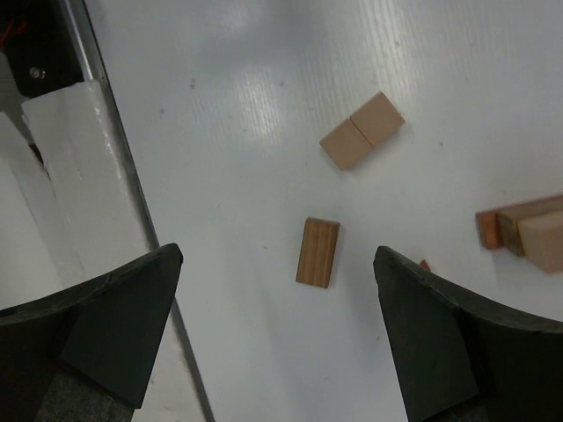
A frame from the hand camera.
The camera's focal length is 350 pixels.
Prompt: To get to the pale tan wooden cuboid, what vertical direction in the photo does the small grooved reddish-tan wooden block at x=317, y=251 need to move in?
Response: up

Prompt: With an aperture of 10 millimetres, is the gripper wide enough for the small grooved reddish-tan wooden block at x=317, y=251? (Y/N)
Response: N

